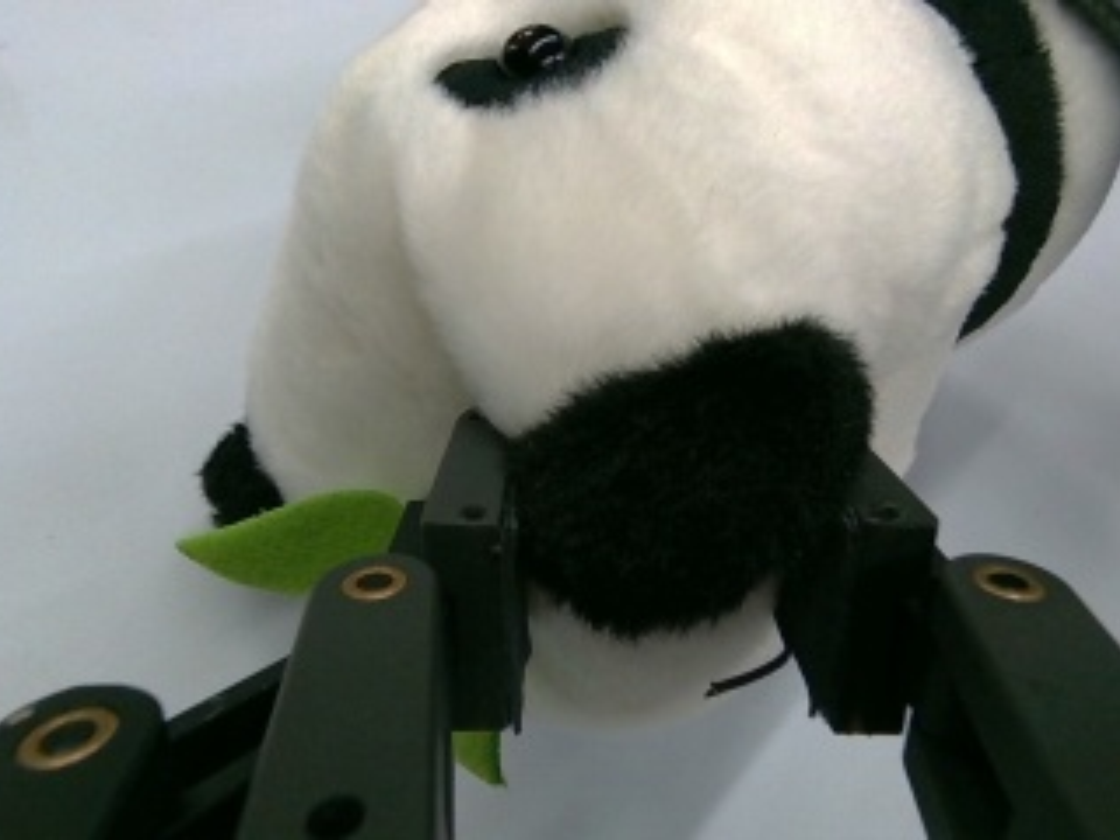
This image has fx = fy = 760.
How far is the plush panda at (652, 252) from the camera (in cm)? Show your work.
Real span ≈ 9.2 cm
Edge pixels: (346, 72), (922, 412)
Apparent span = √((922 - 346)² + (412 - 72)²) = 669 px
Depth = focal length × real span / apparent span = 760 × 9.2 / 669 = 10.5 cm
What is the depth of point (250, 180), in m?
0.230
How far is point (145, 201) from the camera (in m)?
0.213
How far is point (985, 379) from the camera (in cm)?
26.9
